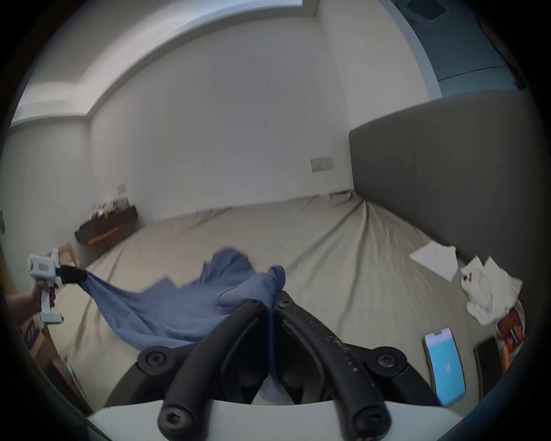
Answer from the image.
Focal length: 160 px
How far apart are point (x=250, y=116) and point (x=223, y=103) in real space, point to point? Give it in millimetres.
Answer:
My estimate is 276 millimetres.
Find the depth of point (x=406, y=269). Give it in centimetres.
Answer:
The camera is 31.9 centimetres from point (x=406, y=269).
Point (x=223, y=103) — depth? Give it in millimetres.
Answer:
1055 millimetres from the camera.
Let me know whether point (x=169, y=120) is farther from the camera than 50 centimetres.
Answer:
yes
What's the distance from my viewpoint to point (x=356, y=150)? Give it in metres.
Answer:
1.010 metres.
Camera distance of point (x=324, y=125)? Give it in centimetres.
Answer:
It's roughly 110.1 centimetres from the lens.
